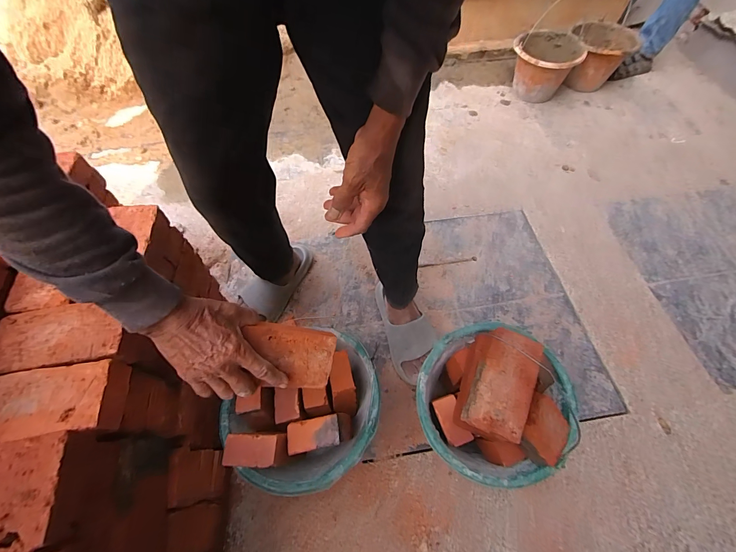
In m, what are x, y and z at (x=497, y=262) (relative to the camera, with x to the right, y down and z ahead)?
(0.360, -0.039, 0.910)

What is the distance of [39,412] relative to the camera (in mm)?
357

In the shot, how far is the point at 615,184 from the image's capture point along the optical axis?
104.9 centimetres

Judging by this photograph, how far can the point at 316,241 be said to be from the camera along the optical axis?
0.953m

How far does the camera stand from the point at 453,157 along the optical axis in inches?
44.09

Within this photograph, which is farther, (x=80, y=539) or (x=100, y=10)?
(x=100, y=10)

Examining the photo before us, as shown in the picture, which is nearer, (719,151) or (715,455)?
(715,455)

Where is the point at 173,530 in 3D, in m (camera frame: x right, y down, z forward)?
(-0.272, 0.356, 0.457)

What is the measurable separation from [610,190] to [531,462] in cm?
91.5

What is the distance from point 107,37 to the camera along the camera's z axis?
4.111ft

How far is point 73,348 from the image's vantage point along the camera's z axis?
0.392 metres

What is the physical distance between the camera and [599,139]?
1.157m

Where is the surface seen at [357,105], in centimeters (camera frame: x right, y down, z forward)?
(-1.4, -21.4, 41.1)

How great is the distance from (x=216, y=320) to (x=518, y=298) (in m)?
0.737

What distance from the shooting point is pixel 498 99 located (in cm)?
128.9

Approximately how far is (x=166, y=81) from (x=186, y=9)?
75mm

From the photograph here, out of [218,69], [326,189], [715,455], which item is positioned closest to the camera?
[218,69]

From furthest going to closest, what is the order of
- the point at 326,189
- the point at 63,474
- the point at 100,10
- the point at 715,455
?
the point at 100,10 → the point at 326,189 → the point at 715,455 → the point at 63,474

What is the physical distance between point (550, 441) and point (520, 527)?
0.226 metres

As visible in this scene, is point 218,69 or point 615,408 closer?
point 218,69

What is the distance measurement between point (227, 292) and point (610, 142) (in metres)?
1.363

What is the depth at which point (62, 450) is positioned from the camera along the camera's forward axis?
0.987 feet

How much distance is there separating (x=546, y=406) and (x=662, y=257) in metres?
0.693
